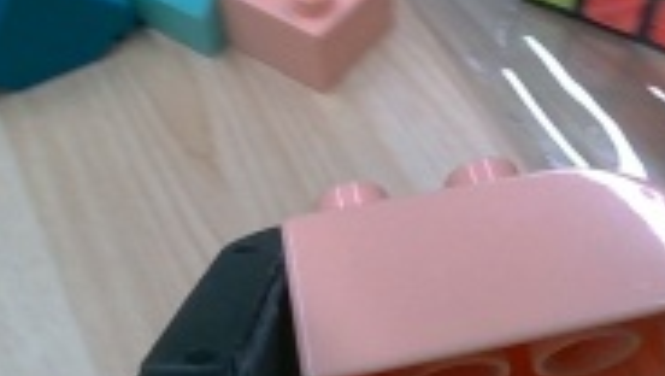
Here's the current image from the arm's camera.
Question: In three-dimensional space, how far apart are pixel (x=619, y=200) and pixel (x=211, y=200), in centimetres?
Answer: Approximately 12.1 cm.

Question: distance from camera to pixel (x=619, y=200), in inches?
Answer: Approximately 3.0 in.

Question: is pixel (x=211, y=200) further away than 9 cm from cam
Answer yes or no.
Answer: Yes.

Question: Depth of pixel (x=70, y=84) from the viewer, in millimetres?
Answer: Approximately 207 mm.

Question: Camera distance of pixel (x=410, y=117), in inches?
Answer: Approximately 7.6 in.

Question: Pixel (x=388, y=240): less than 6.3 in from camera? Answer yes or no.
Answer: Yes.

